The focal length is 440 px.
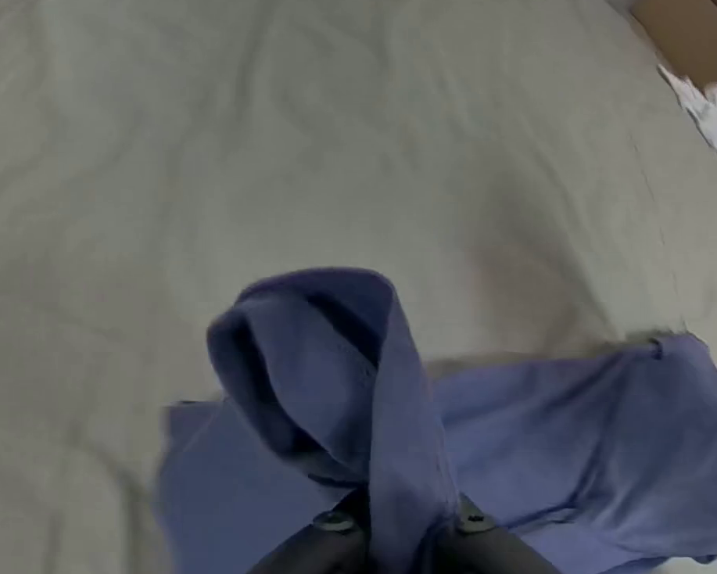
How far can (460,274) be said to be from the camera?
33.1cm

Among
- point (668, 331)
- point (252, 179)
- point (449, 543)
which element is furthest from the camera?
point (668, 331)

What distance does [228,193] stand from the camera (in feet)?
1.03

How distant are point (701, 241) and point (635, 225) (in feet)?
0.47

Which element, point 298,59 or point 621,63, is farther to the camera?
point 621,63

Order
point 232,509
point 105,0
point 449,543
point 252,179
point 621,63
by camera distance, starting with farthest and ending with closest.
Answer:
point 621,63, point 105,0, point 252,179, point 232,509, point 449,543

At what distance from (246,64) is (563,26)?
0.59 metres

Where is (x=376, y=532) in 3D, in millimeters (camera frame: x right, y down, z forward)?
(3, 53, 86)

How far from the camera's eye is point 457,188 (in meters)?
0.37

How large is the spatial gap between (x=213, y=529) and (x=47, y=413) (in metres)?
0.12

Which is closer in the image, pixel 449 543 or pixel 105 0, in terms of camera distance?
pixel 449 543

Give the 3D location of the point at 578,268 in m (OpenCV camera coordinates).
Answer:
(0.197, -0.018, 0.367)

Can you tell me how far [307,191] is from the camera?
33.2 centimetres

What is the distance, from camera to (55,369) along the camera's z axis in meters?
0.23

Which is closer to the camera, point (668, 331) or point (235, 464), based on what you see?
point (235, 464)

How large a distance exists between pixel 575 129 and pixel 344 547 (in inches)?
21.24

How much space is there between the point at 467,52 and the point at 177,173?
0.38 m

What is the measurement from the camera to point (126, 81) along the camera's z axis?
1.130 feet

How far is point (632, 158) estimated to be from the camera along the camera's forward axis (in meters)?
0.49

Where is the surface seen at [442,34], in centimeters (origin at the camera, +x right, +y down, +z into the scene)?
(10.0, -32.4, 50.2)

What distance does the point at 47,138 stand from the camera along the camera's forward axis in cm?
30.0

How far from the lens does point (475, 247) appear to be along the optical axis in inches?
13.63

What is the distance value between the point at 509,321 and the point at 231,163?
245 millimetres
